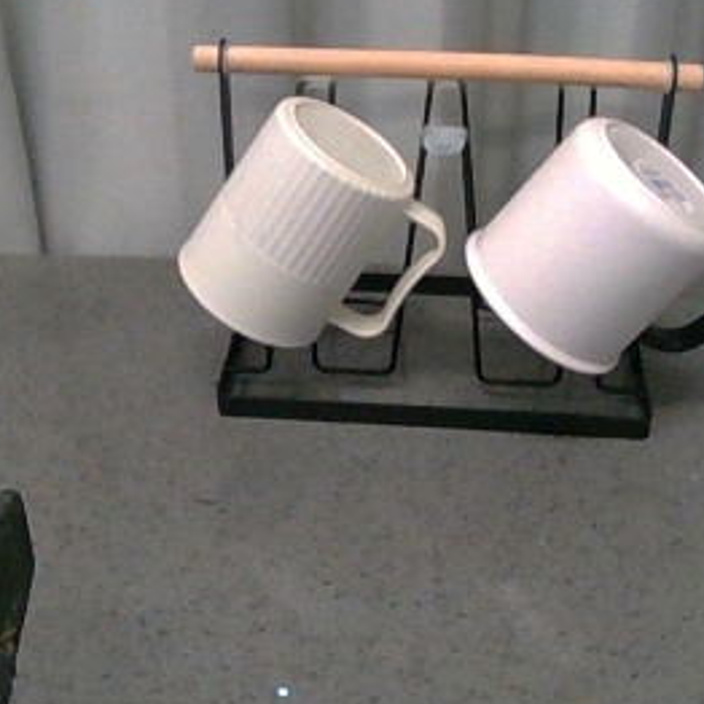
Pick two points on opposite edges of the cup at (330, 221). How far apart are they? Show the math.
Real span ≈ 11.4 cm
Opposite edges: (252, 336), (386, 141)
Apparent span = sqrt((386 - 252)^2 + (336 - 141)^2) = 237 px
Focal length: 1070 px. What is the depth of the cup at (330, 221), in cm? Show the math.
Distance from the camera = focal length * real span / apparent span = 1070 * 11.4 / 237 = 51.5 cm
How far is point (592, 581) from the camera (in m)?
0.465
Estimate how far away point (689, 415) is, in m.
0.564
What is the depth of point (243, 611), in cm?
45.1
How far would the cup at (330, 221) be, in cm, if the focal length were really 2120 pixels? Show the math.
Distance from the camera = focal length * real span / apparent span = 2120 * 11.4 / 237 = 102.0 cm
